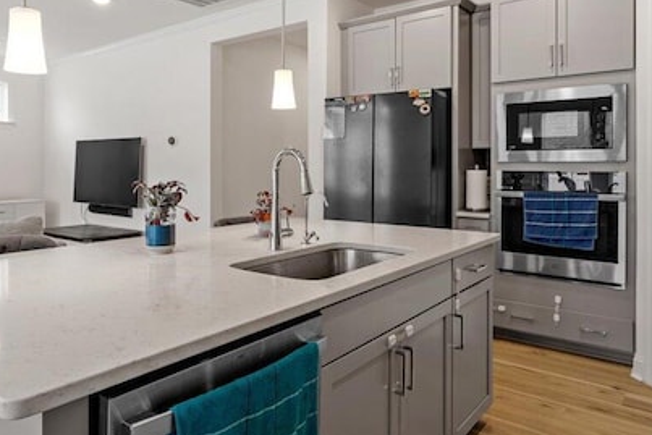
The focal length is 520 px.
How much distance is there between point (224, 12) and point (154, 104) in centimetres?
138

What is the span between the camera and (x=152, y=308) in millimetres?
1212

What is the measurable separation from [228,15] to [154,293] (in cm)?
397

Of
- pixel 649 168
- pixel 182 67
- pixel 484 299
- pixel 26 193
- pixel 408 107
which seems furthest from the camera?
pixel 26 193

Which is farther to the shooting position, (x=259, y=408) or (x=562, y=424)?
(x=562, y=424)

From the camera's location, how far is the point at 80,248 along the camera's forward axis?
6.38ft

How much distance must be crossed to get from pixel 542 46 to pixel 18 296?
3373 millimetres

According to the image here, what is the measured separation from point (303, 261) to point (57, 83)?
6029mm

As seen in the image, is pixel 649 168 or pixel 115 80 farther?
pixel 115 80

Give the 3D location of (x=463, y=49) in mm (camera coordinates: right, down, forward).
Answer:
(1011, -1257, 3872)

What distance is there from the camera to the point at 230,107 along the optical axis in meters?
5.28

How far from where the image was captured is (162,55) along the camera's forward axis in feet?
17.5

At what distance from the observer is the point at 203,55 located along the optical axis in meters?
4.95

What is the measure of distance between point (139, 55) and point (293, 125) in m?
1.94

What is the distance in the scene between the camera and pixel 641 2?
9.84ft

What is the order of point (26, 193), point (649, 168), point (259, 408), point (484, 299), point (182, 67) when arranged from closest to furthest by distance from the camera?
point (259, 408) → point (484, 299) → point (649, 168) → point (182, 67) → point (26, 193)

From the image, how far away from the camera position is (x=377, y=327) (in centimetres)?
162

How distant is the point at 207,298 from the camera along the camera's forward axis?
4.30 feet

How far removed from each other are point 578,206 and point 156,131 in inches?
161

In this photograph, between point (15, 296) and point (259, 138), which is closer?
point (15, 296)

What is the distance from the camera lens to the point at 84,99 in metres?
6.26

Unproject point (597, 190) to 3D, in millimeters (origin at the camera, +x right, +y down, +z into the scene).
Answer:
(1648, -182, 3346)

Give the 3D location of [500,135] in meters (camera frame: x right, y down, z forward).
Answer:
(1.19, -0.58, 3.66)
